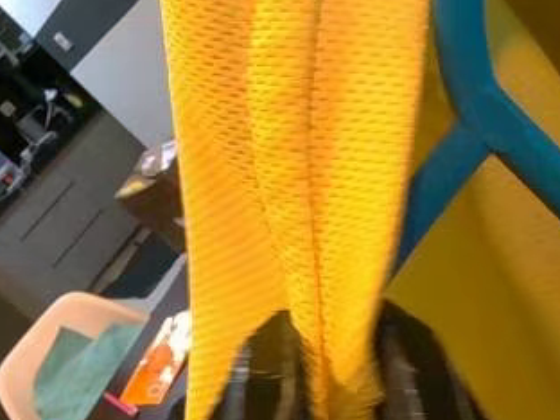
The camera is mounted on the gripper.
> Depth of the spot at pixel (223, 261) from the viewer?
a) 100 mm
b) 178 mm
a
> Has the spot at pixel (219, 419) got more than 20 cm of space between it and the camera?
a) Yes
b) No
b
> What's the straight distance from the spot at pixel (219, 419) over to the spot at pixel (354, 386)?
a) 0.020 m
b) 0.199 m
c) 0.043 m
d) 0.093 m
a
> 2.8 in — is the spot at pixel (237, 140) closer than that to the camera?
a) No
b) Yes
a
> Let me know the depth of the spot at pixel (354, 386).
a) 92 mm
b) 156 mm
a
